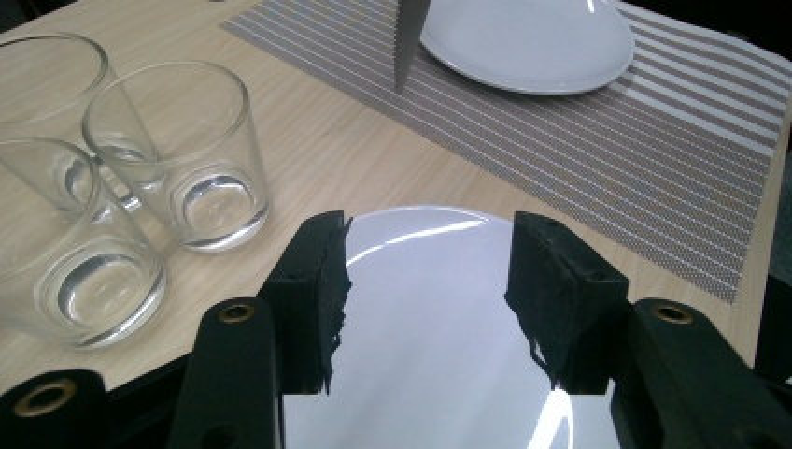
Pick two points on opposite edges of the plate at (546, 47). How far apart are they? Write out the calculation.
Real span ≈ 18.4 cm
Opposite edges: (426, 47), (634, 47)
Apparent span = 634 - 426 = 208 px
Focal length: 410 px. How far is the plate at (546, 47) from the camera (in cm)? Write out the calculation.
Distance from the camera = focal length · real span / apparent span = 410 · 18.4 / 208 = 36.3 cm
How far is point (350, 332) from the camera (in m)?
0.216
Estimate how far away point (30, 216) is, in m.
0.203
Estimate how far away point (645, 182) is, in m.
0.291
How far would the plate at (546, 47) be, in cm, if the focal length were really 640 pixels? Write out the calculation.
Distance from the camera = focal length · real span / apparent span = 640 · 18.4 / 208 = 56.6 cm
